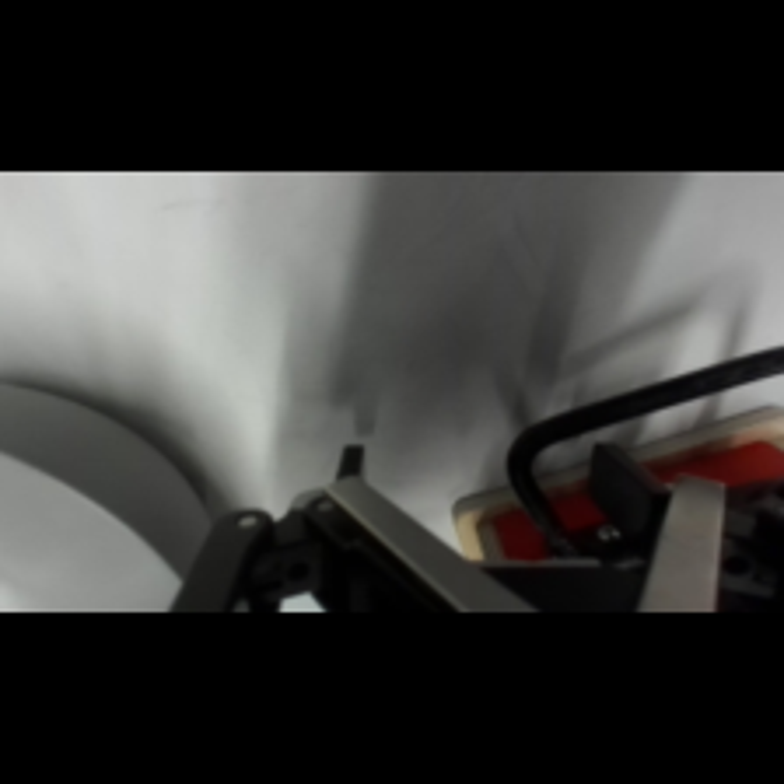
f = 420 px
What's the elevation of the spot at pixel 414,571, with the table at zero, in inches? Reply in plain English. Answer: Measured up from the table, the spot at pixel 414,571 is at 3.9 inches.
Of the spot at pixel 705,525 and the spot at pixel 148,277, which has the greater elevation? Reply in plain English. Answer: The one that's higher is the spot at pixel 705,525.
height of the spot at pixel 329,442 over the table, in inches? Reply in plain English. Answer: The spot at pixel 329,442 is 0.0 inches above the table.
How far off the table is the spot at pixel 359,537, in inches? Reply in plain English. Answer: The spot at pixel 359,537 is 3.3 inches above the table.
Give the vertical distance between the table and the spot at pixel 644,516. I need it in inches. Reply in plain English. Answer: Measured up from the table, the spot at pixel 644,516 is at 2.8 inches.
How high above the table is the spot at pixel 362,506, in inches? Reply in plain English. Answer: The spot at pixel 362,506 is 3.1 inches above the table.
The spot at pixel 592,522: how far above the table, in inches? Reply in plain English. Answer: Measured up from the table, the spot at pixel 592,522 is at 1.0 inches.
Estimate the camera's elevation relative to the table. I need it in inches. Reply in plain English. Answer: The lens's height over the table is 6.3 inches.
